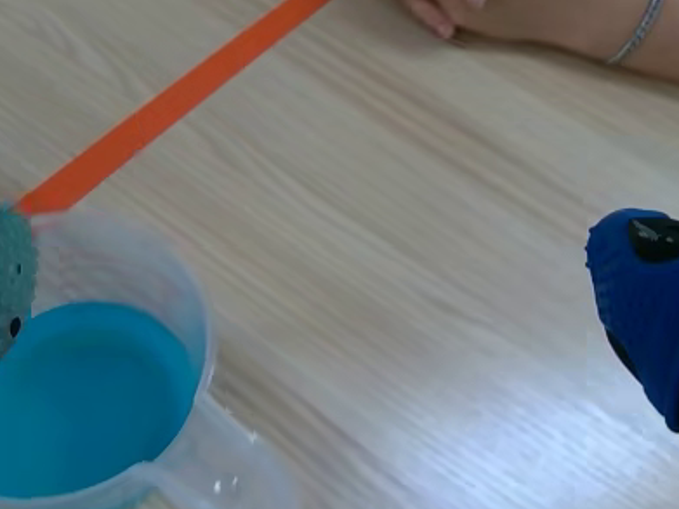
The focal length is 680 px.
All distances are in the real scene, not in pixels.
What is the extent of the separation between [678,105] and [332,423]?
32.1cm

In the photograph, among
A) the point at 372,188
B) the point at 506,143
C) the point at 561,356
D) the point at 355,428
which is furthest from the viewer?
the point at 506,143

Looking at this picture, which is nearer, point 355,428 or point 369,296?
point 355,428

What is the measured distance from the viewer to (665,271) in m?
0.090

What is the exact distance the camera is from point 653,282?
93mm

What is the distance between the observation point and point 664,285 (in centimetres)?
9.1

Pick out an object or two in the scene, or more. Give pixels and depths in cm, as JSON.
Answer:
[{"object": "blue-liquid cup", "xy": [72, 402], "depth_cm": 26.9}]

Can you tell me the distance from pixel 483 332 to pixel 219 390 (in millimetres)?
128

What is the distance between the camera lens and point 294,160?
0.367 meters

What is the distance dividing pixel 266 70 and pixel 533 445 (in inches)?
9.86

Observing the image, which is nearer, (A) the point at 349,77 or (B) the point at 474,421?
(B) the point at 474,421

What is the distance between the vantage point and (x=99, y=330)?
10.79 inches

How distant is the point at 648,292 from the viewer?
9.4cm

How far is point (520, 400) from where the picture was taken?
31.9 centimetres

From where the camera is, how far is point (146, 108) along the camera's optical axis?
0.368m

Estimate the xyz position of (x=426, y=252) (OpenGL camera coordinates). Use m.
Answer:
(0.045, 0.001, -0.351)

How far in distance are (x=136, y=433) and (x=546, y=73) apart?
32.9 cm

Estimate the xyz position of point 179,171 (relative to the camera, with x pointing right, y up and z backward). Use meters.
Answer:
(-0.082, 0.043, -0.352)
